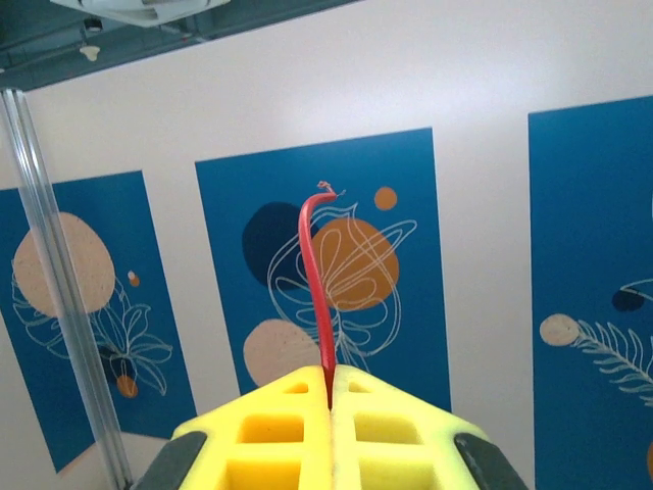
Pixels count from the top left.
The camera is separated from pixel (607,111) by 49.5 centimetres.
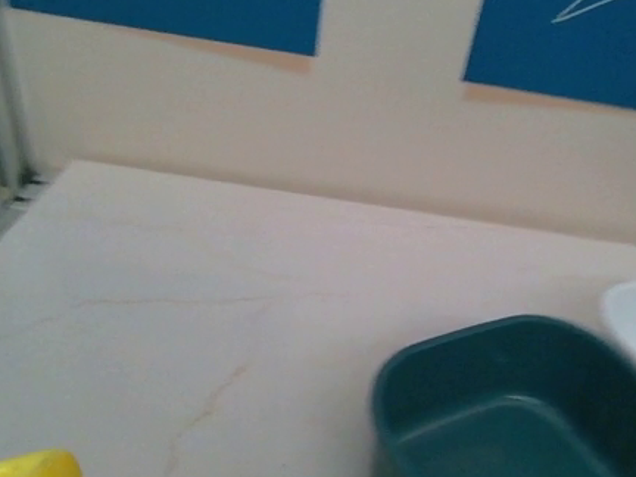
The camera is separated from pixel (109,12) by 48.3 centimetres.
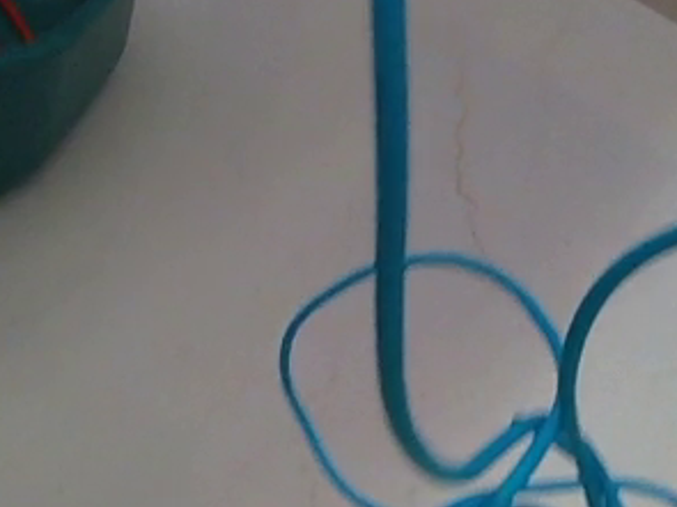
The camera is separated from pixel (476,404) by 29.8 centimetres.
